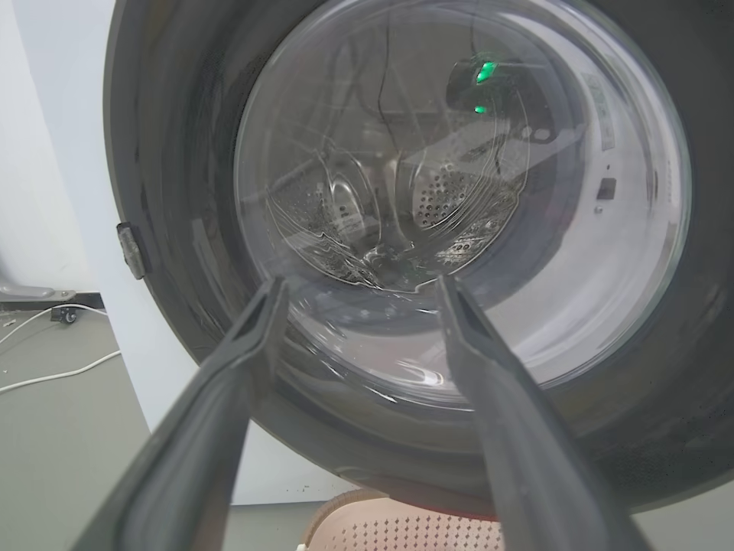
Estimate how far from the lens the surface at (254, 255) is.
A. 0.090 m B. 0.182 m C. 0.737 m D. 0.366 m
D. 0.366 m
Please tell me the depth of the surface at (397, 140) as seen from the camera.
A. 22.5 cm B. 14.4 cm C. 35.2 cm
C. 35.2 cm
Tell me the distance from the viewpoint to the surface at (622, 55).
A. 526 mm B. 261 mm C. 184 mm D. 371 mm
B. 261 mm
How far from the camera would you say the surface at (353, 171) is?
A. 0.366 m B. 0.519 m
A. 0.366 m
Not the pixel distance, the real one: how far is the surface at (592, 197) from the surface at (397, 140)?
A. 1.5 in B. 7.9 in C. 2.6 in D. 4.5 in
B. 7.9 in
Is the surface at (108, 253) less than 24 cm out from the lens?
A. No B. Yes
A. No
